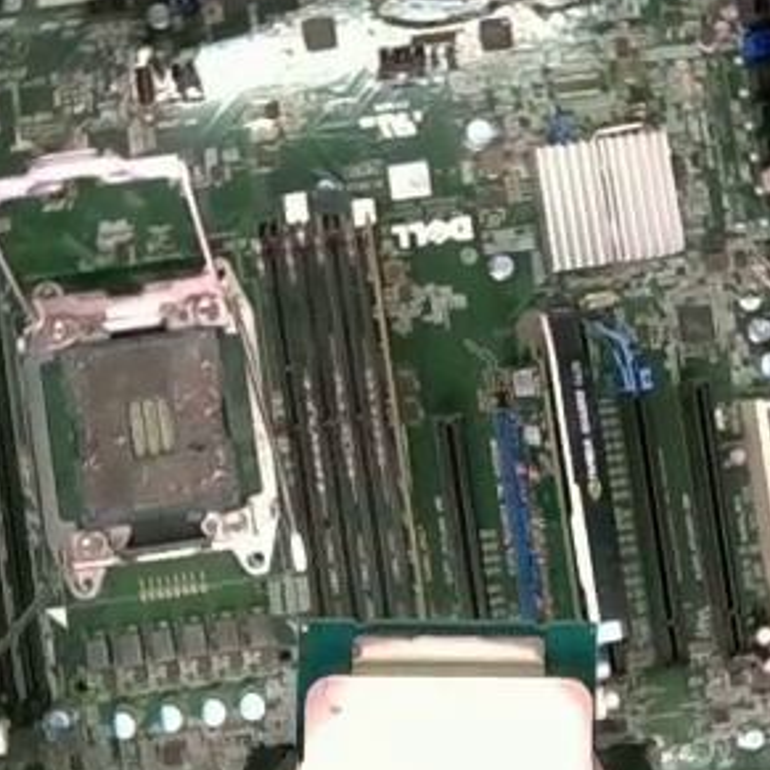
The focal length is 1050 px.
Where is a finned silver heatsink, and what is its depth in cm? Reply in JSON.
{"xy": [607, 186], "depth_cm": 34.2}
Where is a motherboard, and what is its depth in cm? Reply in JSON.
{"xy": [342, 305], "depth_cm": 34.1}
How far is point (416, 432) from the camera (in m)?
0.345
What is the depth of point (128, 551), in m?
0.338
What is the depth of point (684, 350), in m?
0.349
